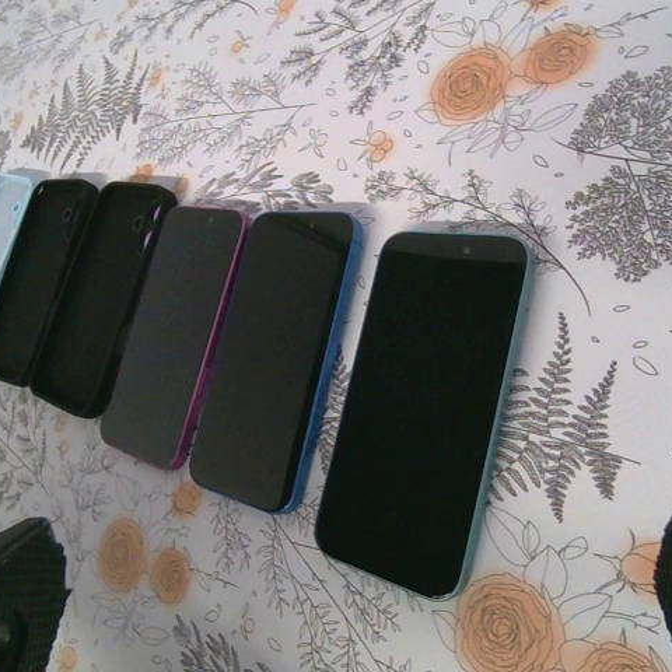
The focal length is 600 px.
In the frame, the magenta case located at (143, 427) relative to the phone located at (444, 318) is on the left.
Vertical direction of the magenta case located at (143, 427) from the phone in the frame: down
